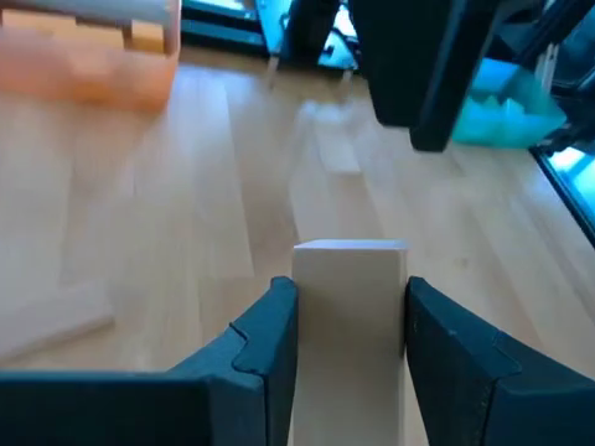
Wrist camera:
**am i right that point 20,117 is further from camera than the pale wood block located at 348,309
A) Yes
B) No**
A

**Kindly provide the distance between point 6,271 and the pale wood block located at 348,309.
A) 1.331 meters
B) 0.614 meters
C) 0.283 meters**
C

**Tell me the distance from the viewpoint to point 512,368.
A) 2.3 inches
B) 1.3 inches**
A

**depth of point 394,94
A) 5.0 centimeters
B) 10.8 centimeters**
B

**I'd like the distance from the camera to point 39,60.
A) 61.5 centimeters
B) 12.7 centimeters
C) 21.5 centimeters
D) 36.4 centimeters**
D

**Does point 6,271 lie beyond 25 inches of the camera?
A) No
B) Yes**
A

